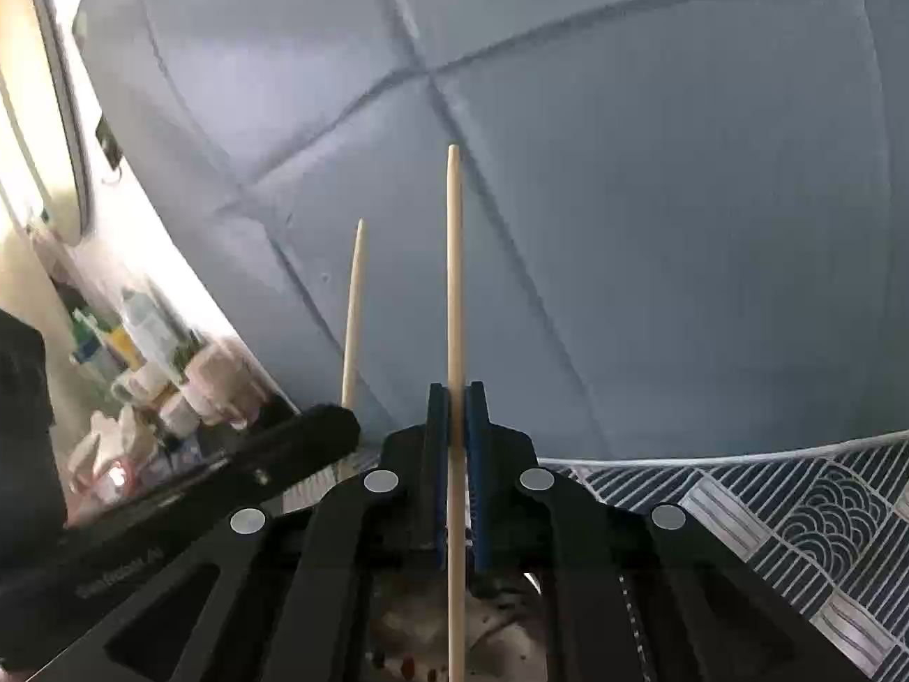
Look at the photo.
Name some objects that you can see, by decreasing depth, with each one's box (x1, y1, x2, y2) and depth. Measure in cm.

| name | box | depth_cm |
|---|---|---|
| white mug | [110, 362, 170, 406] | 61.4 |
| white mug | [160, 392, 200, 439] | 51.9 |
| clear plastic bottle | [121, 290, 185, 386] | 51.3 |

